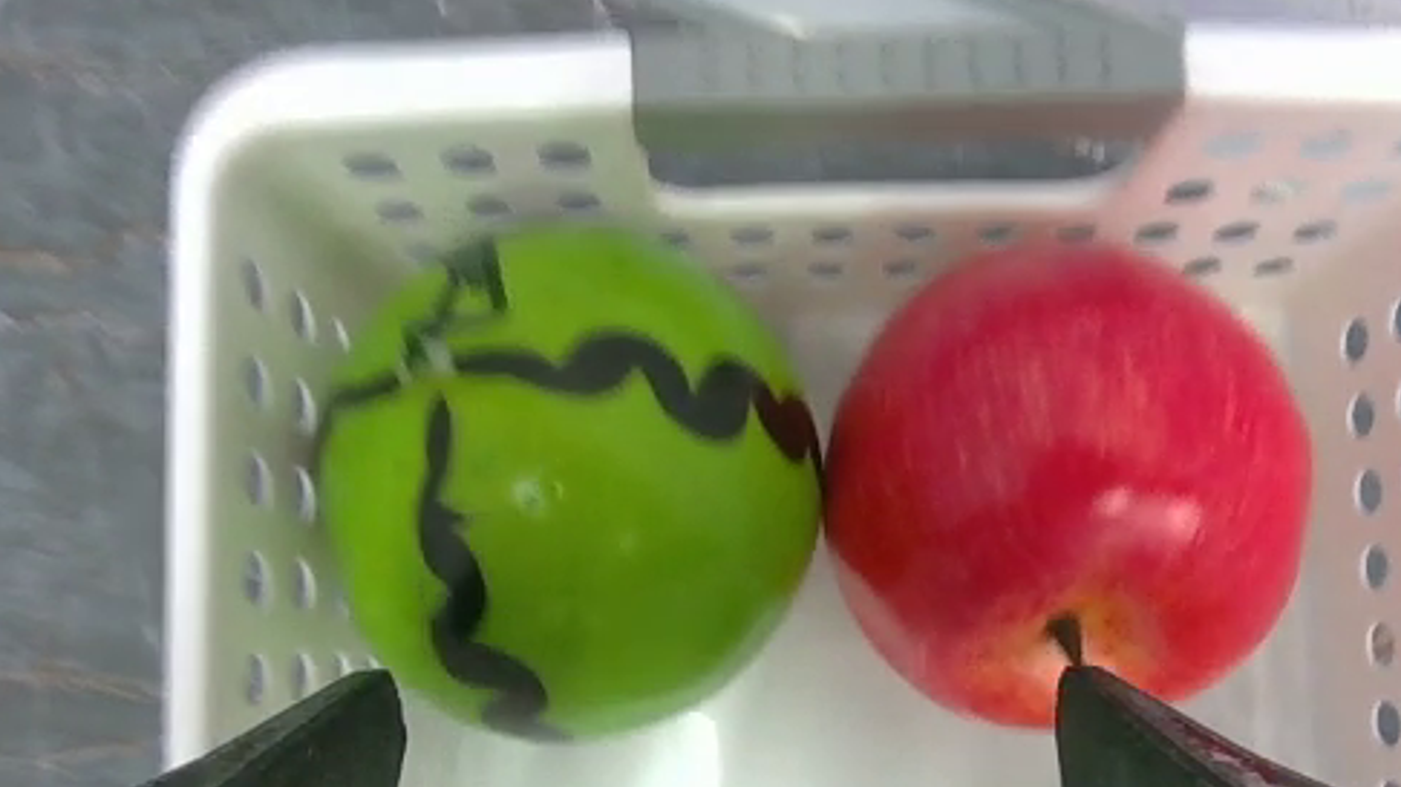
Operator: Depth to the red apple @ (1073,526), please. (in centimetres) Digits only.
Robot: 15.5
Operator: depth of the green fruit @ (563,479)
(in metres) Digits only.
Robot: 0.154
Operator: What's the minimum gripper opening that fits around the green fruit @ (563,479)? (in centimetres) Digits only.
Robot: 7.5
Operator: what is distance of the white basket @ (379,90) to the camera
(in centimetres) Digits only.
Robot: 15.9
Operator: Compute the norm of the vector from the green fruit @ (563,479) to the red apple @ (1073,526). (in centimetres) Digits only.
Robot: 7.0
